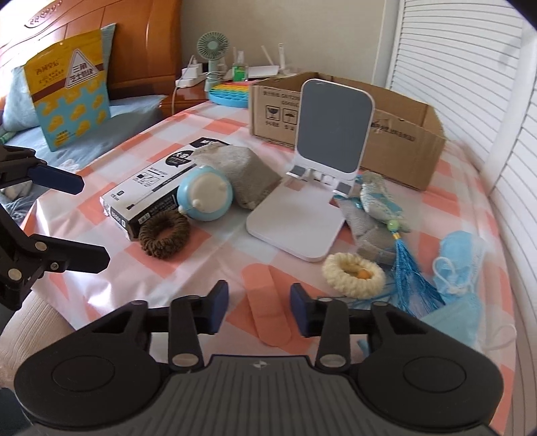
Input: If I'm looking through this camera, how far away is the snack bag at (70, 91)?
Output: Somewhere near 46.8 centimeters.
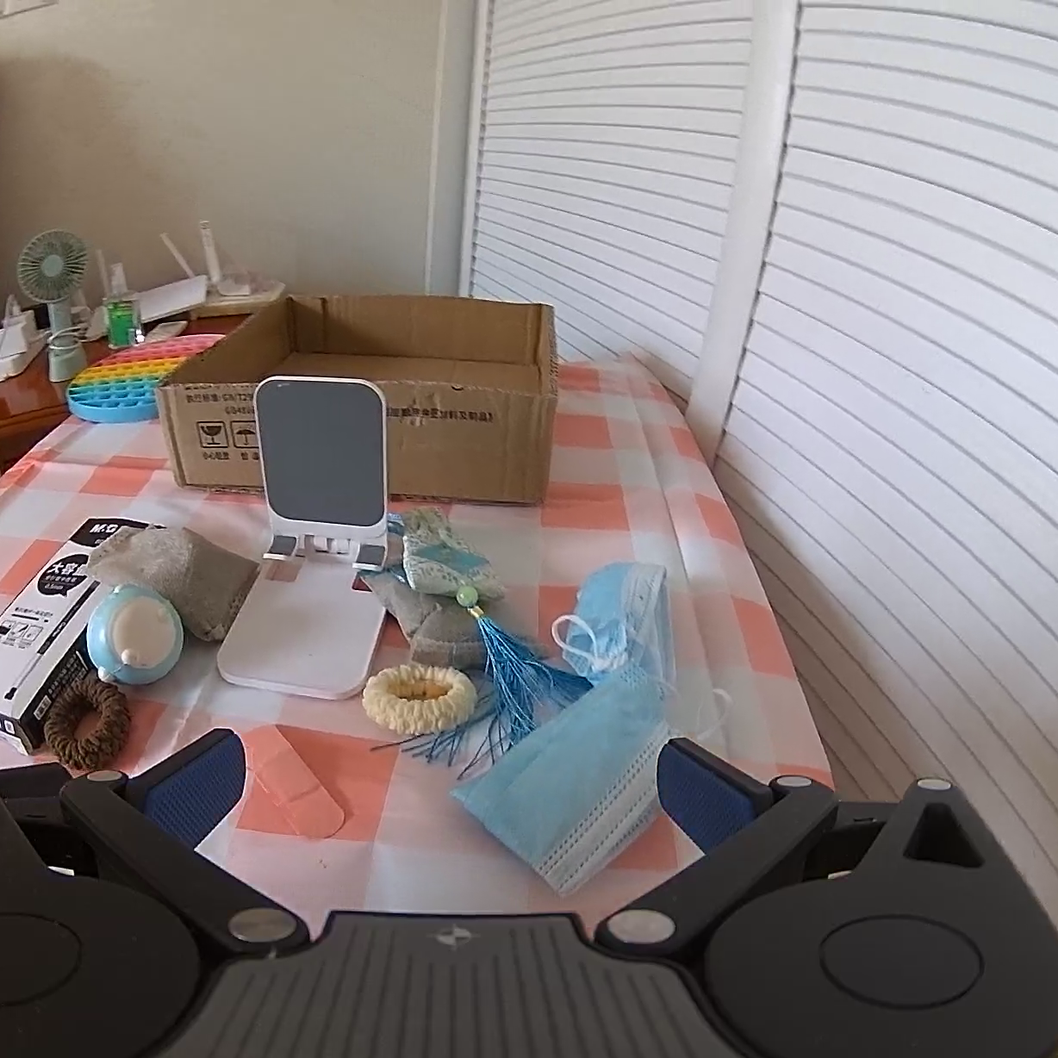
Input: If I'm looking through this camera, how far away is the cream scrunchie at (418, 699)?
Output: Somewhere near 28.1 centimeters.
